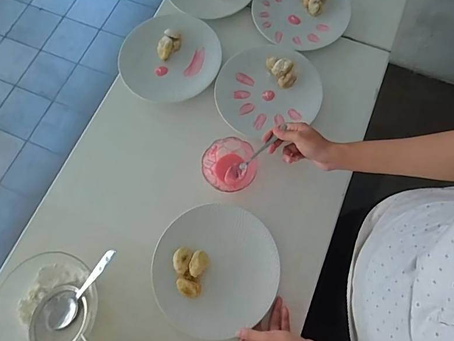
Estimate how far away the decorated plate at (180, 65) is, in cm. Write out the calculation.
Endpoints: (117, 59), (222, 59)
Actual size ≈ 20.9 cm
Apparent size = 222 − 117 = 105 px
Focal length ≈ 350 px
Distance = focal length × actual size ÷ apparent size = 350 × 20.9 ÷ 105 = 69.7 cm
